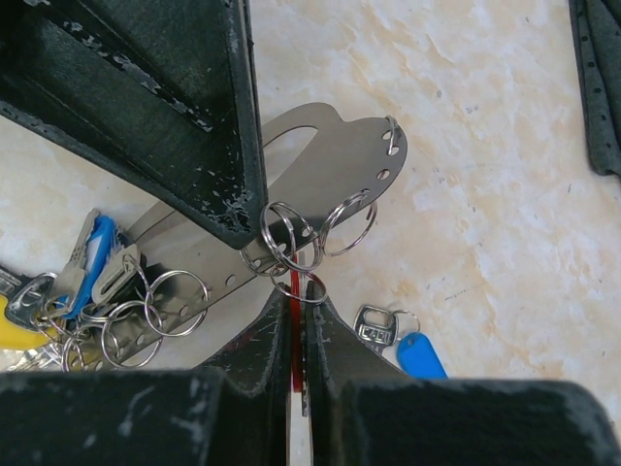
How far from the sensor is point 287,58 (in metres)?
0.24

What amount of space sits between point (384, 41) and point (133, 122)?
0.21 metres

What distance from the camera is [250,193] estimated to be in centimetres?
11.5

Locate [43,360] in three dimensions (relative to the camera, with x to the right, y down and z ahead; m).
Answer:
(-0.114, 0.054, 0.178)

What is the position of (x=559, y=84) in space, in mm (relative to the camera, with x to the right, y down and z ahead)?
(183, -109, 304)

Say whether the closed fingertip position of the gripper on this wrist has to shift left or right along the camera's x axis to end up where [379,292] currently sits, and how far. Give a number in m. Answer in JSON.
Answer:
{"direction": "right", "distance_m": 0.041}

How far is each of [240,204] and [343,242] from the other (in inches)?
4.76

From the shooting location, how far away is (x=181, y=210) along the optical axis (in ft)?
0.38

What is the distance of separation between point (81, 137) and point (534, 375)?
0.27 metres

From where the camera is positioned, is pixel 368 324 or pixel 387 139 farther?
pixel 368 324

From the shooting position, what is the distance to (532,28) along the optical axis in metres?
0.31

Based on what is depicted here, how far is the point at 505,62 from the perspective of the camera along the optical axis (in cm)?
29.2

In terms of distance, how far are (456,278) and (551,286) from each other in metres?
0.07

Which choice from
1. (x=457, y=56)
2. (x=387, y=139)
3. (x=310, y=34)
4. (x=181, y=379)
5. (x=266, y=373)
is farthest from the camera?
(x=457, y=56)

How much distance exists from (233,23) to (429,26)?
0.748 ft

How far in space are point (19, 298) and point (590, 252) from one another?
33.1 cm

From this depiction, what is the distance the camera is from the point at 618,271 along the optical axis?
0.950ft

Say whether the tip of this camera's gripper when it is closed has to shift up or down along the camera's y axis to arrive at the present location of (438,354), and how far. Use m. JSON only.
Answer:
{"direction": "down", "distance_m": 0.047}

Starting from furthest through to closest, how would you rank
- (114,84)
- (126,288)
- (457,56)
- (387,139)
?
(457,56) → (126,288) → (387,139) → (114,84)

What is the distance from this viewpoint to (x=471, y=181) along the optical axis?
10.41 inches

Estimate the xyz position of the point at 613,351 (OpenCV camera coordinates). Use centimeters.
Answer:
(20.3, 8.0, 27.6)

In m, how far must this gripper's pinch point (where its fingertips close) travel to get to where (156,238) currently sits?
0.08

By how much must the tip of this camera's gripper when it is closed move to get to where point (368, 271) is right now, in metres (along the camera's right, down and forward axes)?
(0.035, 0.000, 0.083)

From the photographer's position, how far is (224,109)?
4.07 inches

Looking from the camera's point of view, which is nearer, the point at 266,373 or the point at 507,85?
the point at 266,373

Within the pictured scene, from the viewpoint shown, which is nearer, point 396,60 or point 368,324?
point 368,324

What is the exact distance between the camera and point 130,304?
6.50 inches
